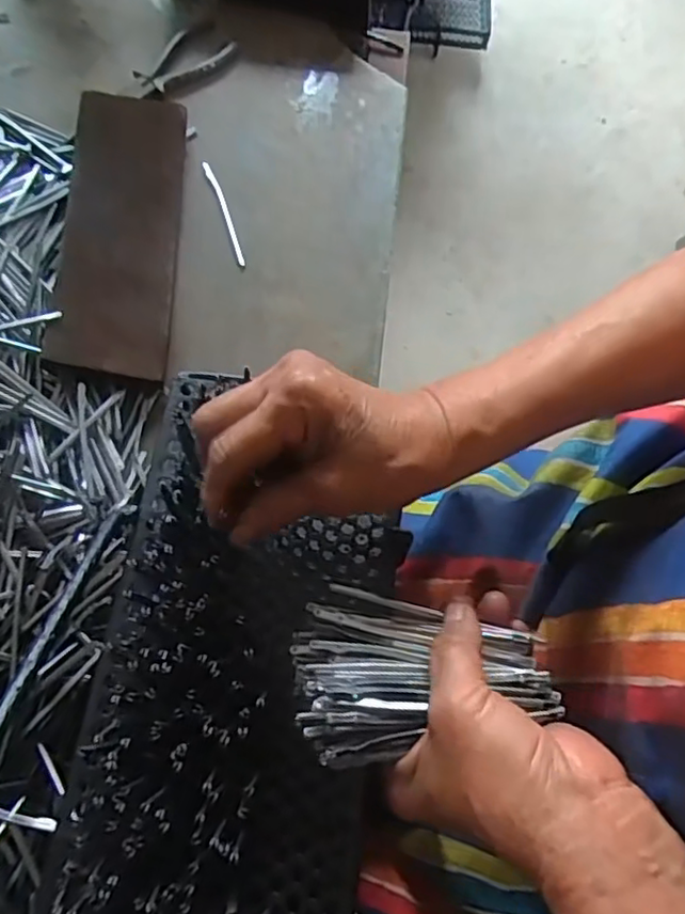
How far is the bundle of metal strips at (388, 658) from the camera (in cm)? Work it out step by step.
Opposite edges: (296, 692), (561, 694)
Actual span ≈ 12.1 cm
Span in the image = √((561 - 296)² + (694 - 692)²) = 265 px
Focal length ≈ 680 px
Depth = focal length · actual span / span in the image = 680 · 12.1 / 265 = 31.0 cm
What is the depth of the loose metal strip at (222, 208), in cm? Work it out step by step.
Opposite edges: (206, 162), (245, 269)
Actual span ≈ 9.3 cm
Span in the image = √((245 - 206)² + (269 - 162)²) = 114 px
Depth = focal length · actual span / span in the image = 680 · 9.3 / 114 = 55.5 cm
